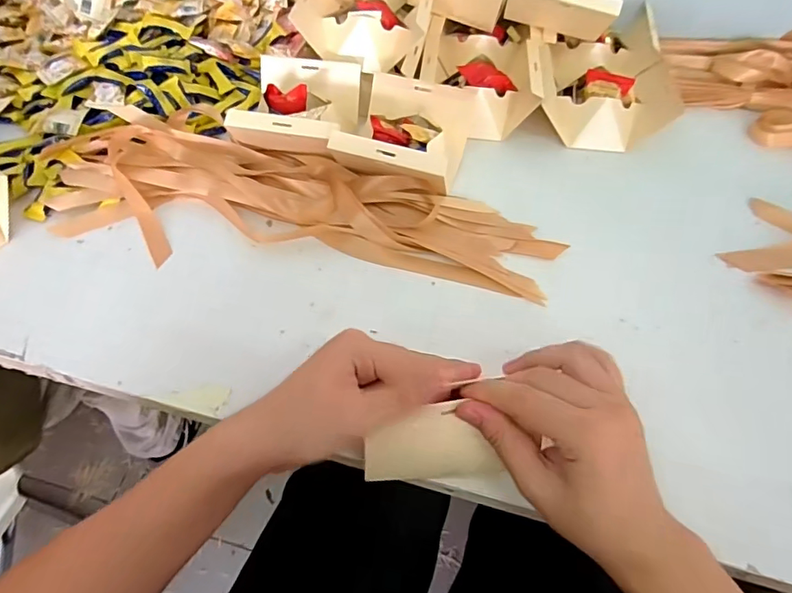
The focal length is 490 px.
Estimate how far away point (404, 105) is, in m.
0.54
